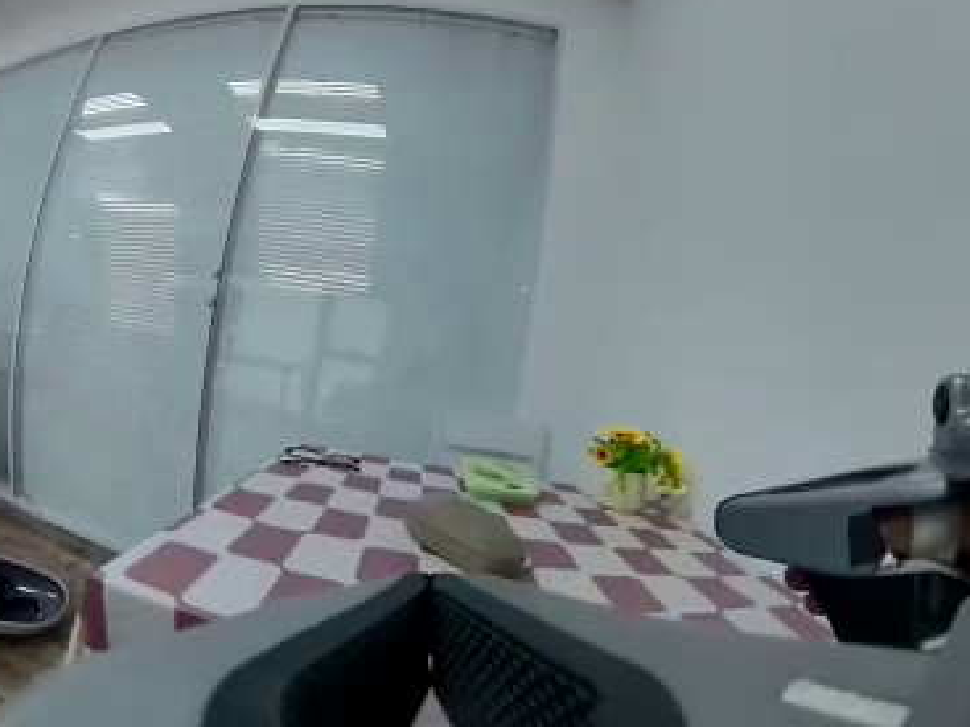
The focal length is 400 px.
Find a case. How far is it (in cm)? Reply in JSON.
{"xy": [469, 532], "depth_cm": 41.9}
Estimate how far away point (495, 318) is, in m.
1.291
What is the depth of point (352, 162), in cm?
128.1
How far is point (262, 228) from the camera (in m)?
1.301
